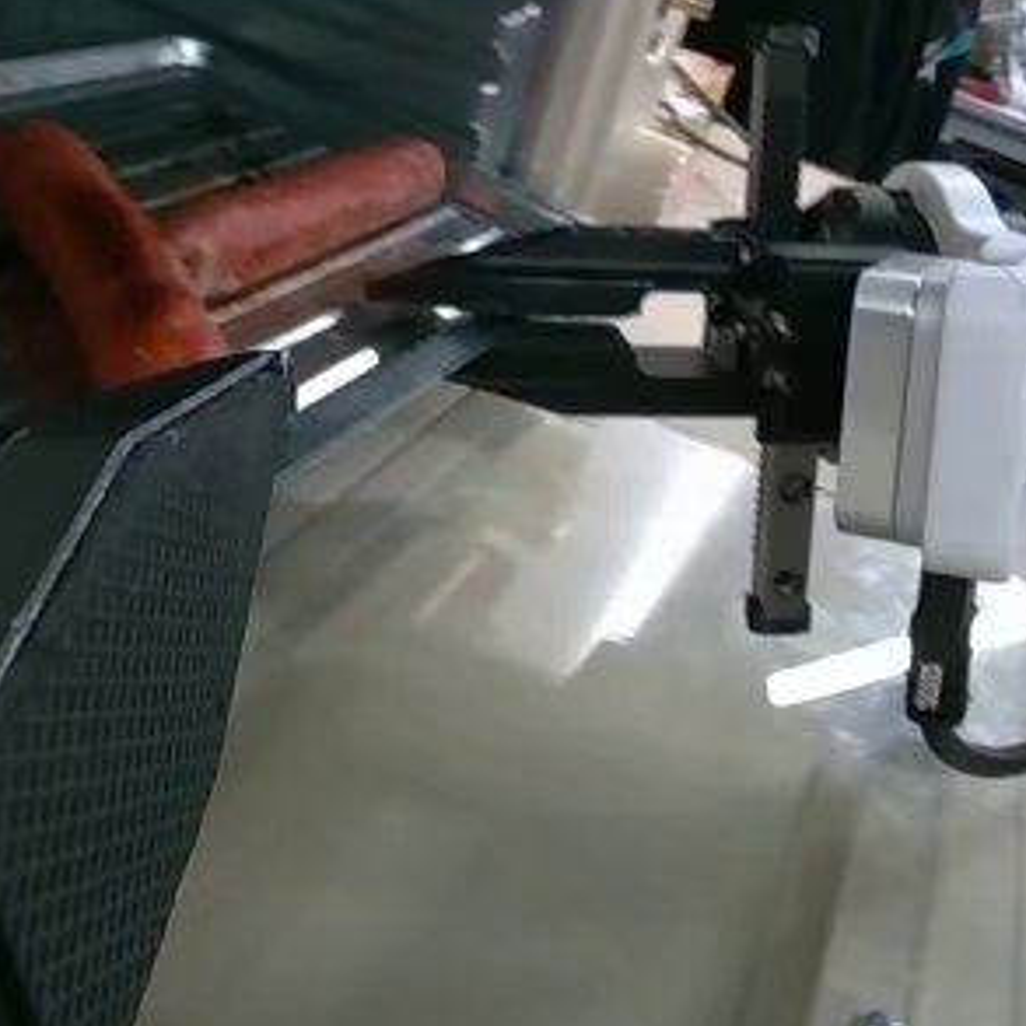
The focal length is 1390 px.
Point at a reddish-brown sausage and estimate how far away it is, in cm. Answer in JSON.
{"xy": [106, 260], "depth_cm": 26.1}
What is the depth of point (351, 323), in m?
0.286
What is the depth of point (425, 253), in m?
0.316
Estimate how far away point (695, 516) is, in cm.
42.0
